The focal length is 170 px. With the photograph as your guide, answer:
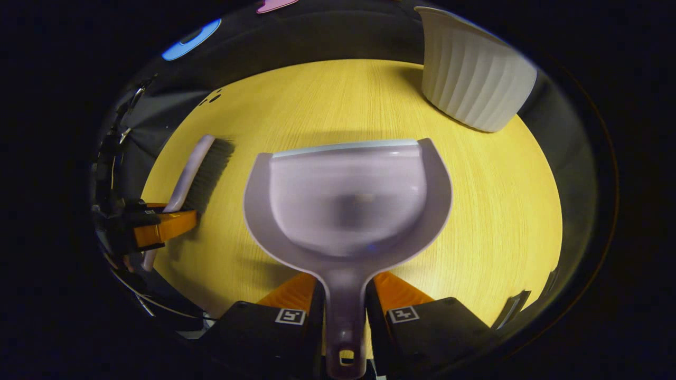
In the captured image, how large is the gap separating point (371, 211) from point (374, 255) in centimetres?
4.7

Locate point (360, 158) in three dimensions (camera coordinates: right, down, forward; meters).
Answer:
(0.023, -0.041, 0.169)

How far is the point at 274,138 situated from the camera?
8.88 inches

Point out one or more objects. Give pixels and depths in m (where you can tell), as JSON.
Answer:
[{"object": "broom", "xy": [196, 169]}, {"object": "white ribbed garbage bin", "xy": [476, 73]}, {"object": "lilac dustpan", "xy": [348, 200], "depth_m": 0.162}]

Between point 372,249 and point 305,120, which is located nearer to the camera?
point 372,249

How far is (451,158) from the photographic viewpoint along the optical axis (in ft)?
0.584

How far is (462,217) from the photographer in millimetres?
149

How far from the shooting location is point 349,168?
0.555 feet

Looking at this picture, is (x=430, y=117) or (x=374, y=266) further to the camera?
(x=430, y=117)

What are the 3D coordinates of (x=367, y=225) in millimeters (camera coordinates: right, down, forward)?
(27, 33, 153)

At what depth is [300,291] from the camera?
0.304 ft

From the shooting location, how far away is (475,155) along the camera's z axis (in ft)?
0.576

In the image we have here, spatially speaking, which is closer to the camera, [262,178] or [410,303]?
[410,303]

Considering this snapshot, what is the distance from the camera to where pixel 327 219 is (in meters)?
0.159

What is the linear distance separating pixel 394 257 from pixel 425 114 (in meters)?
0.238

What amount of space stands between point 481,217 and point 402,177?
11.6cm

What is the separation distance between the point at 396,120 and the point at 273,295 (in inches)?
10.36

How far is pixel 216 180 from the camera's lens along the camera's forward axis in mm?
208
